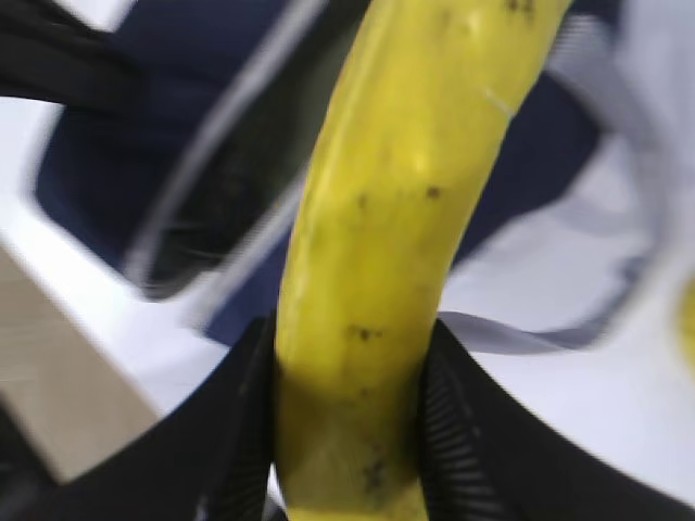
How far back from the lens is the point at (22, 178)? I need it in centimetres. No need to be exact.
about 51 cm

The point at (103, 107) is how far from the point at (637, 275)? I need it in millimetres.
about 284 mm

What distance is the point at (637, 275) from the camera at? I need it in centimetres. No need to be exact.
about 30 cm

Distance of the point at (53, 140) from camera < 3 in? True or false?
false

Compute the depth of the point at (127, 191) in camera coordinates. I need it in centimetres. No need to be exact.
about 23 cm

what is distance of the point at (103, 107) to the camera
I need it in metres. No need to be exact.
about 0.21 m

